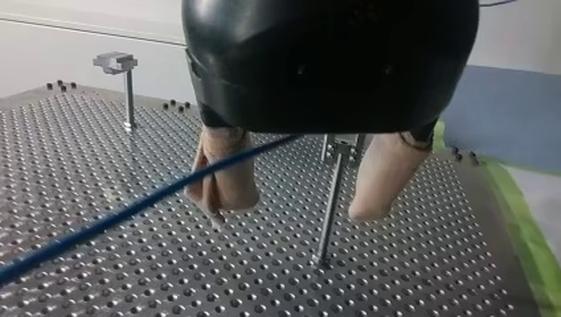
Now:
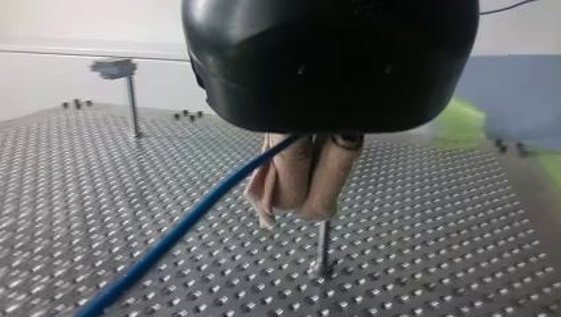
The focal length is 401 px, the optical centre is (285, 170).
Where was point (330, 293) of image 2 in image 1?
[329, 281]
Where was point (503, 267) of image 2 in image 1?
[460, 263]
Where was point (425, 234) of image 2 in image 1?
[400, 233]
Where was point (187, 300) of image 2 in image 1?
[216, 285]
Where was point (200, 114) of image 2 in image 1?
[188, 105]
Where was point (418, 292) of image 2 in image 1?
[397, 281]
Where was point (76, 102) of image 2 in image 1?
[60, 83]
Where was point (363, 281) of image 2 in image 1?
[354, 272]
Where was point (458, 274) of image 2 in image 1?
[427, 267]
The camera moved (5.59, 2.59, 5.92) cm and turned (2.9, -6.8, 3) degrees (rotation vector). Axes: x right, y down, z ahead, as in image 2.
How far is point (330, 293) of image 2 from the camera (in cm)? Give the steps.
Same point in image 1: (329, 281)
Lens distortion: small
With the camera's turn undone = (329, 281) rotated by (-2.9, 6.8, -3) degrees = (386, 302)
Parallax in x = 386 − 330 = 56 px
Pixels from centre = 386 − 285 = 101 px
Depth = (focal length × move right − pixels from centre × move ahead) ÷ parallax = (401 × 5.59 − 101 × 5.92) ÷ 56 = (2241.59 − 597.92) ÷ 56 = 1643.67 ÷ 56 = 29.4 cm
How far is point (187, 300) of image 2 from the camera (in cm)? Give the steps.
Same point in image 1: (216, 285)
Lens distortion: small
With the camera's turn undone = (216, 285) rotated by (-2.9, 6.8, -3) degrees = (270, 308)
Parallax in x = 270 − 187 = 83 px
Pixels from centre = 270 − 285 = -15 px
Depth = (focal length × move right − pixels from centre × move ahead) ÷ parallax = (401 × 5.59 − (-15) × 5.92) ÷ 83 = (2241.59 − (-88.8)) ÷ 83 = 2330.39 ÷ 83 = 28.1 cm
